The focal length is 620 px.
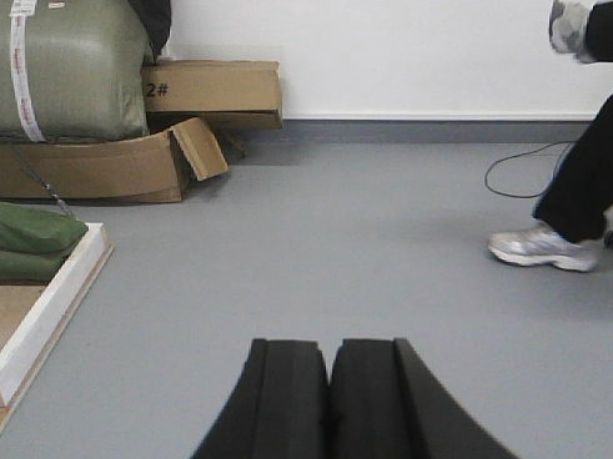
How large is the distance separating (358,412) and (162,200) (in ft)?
7.05

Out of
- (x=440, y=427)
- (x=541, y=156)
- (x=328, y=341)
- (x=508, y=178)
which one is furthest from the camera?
(x=541, y=156)

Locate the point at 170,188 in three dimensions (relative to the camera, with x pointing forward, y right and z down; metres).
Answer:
(2.169, -0.473, -0.142)

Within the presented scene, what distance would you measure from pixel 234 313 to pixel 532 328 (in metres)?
0.76

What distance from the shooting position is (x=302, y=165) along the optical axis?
246.7 cm

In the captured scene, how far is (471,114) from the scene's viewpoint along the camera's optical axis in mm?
2540

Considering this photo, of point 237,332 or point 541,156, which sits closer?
point 237,332

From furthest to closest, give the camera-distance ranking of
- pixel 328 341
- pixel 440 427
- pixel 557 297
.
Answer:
pixel 557 297 > pixel 328 341 > pixel 440 427

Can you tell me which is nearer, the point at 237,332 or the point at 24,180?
the point at 237,332

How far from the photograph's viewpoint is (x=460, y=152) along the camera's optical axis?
2.54 metres

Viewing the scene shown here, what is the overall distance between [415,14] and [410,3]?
47 mm

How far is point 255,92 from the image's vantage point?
2.26 metres

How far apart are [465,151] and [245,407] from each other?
2549mm

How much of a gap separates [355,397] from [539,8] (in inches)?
98.21

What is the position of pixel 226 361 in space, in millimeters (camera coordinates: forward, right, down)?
(1468, -188, 311)

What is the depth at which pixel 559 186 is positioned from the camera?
1634mm

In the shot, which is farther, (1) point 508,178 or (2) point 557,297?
(1) point 508,178

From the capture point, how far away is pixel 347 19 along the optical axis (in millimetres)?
2361

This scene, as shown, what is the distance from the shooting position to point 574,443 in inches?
48.54

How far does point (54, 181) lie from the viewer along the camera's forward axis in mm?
2130

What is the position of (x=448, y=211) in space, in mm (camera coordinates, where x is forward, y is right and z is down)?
(2095, 487, -62)

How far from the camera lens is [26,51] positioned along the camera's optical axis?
6.441 ft

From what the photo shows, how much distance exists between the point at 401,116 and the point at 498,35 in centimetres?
48.8
